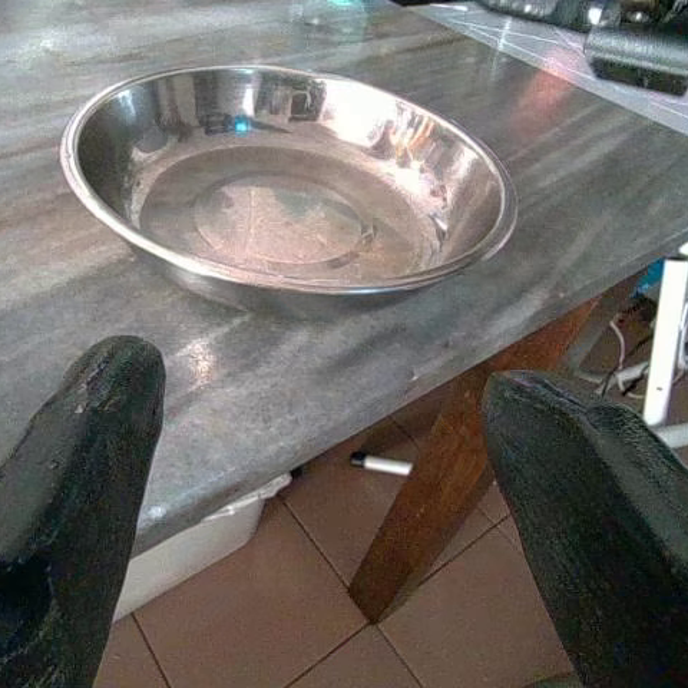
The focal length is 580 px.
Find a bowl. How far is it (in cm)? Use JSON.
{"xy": [290, 187], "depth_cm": 25.3}
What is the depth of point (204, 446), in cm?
15.9
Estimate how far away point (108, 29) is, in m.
0.37
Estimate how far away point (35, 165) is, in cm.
24.3
